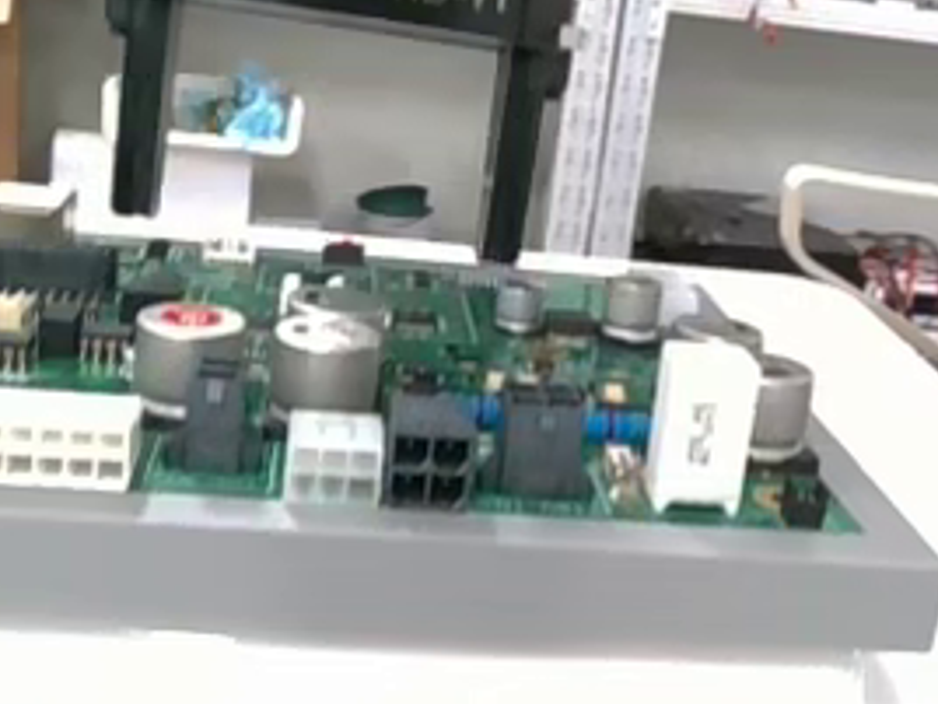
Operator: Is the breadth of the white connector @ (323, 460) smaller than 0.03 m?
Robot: Yes
